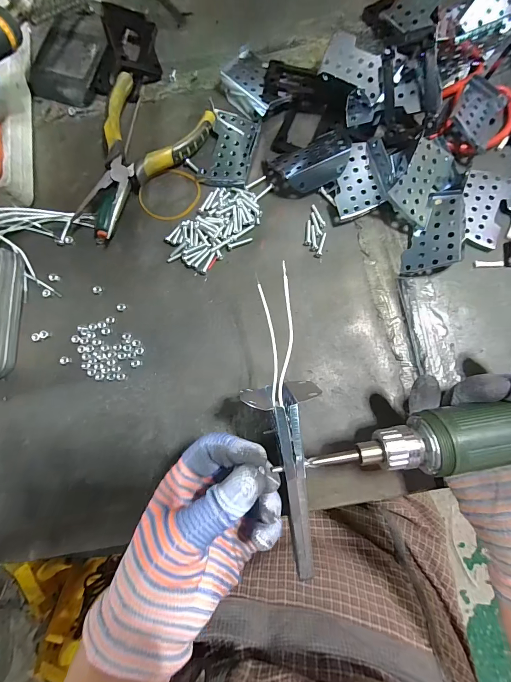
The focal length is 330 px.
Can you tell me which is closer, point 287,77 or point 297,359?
point 297,359

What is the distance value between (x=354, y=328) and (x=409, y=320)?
0.046 metres

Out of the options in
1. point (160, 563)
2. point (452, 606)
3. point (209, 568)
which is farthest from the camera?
point (452, 606)

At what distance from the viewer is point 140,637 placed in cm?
17.6

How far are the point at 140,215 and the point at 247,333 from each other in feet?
0.481

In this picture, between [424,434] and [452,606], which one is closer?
[424,434]

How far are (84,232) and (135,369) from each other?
139mm

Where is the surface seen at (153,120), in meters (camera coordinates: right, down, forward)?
(-0.100, -0.215, 0.318)

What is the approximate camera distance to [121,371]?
27.6 centimetres

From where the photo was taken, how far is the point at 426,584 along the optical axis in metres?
0.353

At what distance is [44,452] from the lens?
0.894 feet

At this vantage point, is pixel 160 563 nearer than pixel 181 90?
Yes

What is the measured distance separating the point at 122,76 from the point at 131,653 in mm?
430

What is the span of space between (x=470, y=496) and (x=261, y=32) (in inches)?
17.78

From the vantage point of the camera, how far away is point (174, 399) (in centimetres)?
27.2

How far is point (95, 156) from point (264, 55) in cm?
19.4

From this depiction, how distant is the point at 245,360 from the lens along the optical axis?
0.276 m

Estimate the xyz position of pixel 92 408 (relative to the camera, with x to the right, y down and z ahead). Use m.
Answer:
(-0.137, 0.057, 0.273)

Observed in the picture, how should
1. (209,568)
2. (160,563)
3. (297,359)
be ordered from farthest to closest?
(297,359) > (209,568) > (160,563)

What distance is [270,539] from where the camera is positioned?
19.2cm

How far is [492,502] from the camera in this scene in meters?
0.198

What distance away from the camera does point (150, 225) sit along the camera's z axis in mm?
295

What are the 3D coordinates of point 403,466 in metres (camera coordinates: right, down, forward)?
(0.088, 0.074, 0.193)
